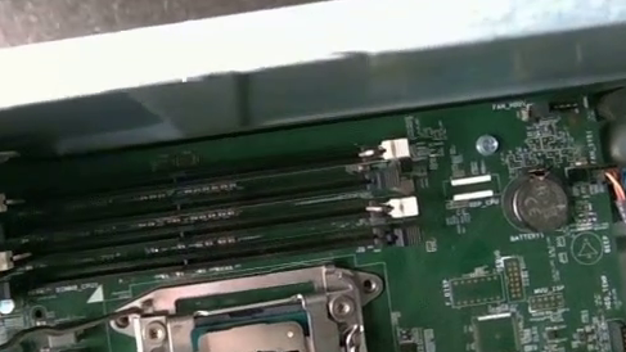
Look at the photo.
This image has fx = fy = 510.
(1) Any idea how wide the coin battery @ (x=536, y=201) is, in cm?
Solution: 2.3 centimetres
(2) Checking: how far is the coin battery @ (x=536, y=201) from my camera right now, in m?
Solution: 0.187 metres
